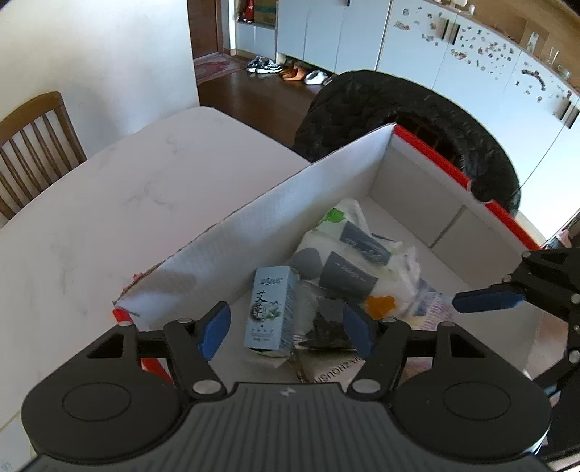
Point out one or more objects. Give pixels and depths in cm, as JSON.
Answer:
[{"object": "blue carton", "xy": [270, 308], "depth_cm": 20.3}]

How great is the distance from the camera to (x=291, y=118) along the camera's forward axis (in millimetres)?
1719

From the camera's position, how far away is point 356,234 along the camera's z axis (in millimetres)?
215

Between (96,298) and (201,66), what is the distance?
272.4 centimetres

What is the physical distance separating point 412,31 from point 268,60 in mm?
1369

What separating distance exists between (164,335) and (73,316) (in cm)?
23.5

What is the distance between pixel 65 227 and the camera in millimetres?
276

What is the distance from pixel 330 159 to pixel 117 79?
1015 mm

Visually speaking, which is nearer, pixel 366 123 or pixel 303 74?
pixel 366 123

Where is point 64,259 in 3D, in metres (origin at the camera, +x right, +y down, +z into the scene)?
(-0.275, 0.021, 0.253)

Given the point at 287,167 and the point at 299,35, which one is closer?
the point at 287,167

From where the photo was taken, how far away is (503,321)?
0.763ft

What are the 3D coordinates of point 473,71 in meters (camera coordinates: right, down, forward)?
(1.056, -0.966, 1.031)

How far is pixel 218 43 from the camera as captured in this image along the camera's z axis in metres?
2.297

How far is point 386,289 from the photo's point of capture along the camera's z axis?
20.3 cm

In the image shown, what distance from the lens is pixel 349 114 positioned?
1.759ft

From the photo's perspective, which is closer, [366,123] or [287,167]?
[287,167]

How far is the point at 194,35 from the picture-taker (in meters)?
2.048
